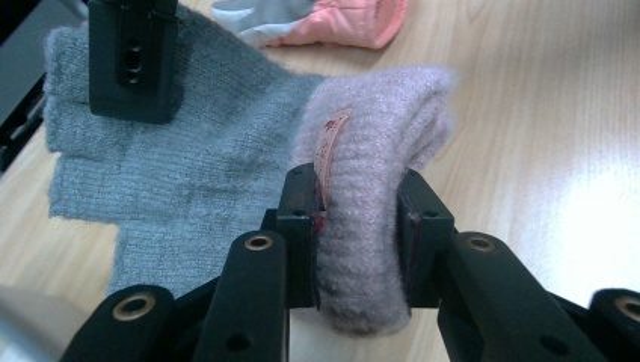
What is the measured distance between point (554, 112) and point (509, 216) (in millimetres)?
76

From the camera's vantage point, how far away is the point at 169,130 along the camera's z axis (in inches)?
4.83

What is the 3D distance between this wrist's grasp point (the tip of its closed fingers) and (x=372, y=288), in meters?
0.038

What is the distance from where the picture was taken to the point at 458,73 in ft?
0.781

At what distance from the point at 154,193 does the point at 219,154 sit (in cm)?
2.7

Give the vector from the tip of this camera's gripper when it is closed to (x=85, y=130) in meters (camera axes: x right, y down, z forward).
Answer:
(-0.092, -0.025, 0.001)

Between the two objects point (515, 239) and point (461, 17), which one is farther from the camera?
point (461, 17)

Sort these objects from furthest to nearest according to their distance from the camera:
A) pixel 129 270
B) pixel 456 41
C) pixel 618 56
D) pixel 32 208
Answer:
pixel 32 208
pixel 456 41
pixel 618 56
pixel 129 270

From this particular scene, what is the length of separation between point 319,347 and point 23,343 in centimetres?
14.0

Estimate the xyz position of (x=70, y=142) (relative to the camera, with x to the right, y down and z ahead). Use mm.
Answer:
(-89, -14, 115)

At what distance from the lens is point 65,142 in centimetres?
11.3

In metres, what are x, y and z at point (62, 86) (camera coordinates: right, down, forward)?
(-0.080, -0.029, 0.101)

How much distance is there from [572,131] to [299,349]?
206 millimetres

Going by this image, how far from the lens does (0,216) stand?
35.2 cm

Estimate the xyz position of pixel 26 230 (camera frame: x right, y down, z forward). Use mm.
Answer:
(-295, 49, 326)

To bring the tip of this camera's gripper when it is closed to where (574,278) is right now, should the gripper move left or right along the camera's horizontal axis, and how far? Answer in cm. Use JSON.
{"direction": "right", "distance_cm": 11.7}

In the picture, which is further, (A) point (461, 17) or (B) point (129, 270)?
(A) point (461, 17)

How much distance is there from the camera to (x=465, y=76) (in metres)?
0.235

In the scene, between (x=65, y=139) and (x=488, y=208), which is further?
(x=488, y=208)

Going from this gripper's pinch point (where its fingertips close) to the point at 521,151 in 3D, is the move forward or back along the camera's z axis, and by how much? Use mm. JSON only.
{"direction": "forward", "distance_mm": 85}

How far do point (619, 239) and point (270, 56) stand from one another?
294mm

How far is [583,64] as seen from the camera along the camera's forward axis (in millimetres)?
210

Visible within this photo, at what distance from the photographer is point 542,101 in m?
0.207

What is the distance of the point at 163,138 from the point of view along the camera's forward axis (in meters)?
0.122

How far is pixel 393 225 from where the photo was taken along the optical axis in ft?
0.282

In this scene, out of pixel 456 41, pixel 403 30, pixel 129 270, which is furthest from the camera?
pixel 403 30

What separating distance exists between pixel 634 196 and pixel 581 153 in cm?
3.3
